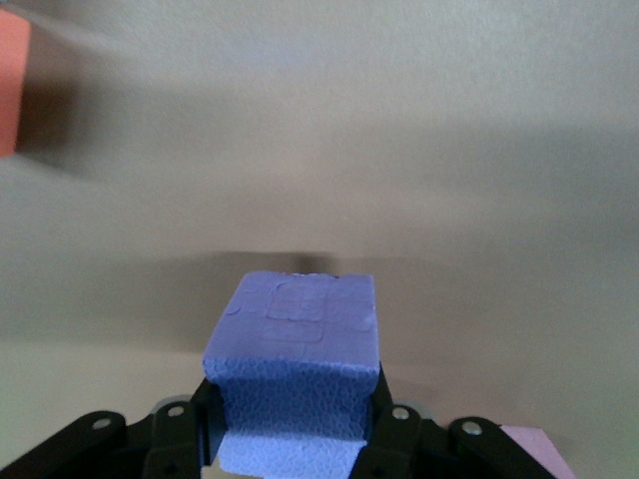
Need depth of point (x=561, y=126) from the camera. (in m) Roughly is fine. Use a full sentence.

Point (x=561, y=126) is at a depth of 0.18 metres.

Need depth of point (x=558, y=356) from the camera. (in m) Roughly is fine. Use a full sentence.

Point (x=558, y=356) is at a depth of 0.25 metres.

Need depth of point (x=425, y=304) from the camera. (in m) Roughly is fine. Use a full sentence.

Point (x=425, y=304) is at a depth of 0.23 metres.

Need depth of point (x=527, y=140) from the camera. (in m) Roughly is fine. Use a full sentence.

Point (x=527, y=140) is at a depth of 0.19 metres.

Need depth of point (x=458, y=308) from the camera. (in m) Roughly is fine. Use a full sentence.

Point (x=458, y=308) is at a depth of 0.23 metres.

